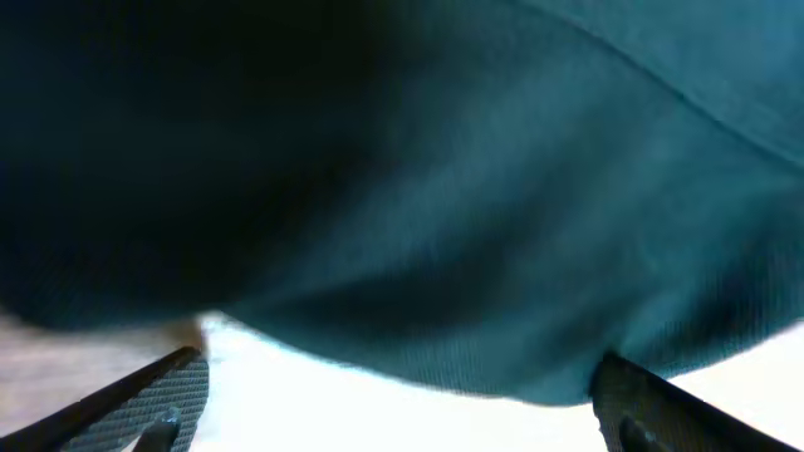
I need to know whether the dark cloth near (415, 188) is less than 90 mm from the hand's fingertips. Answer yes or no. yes
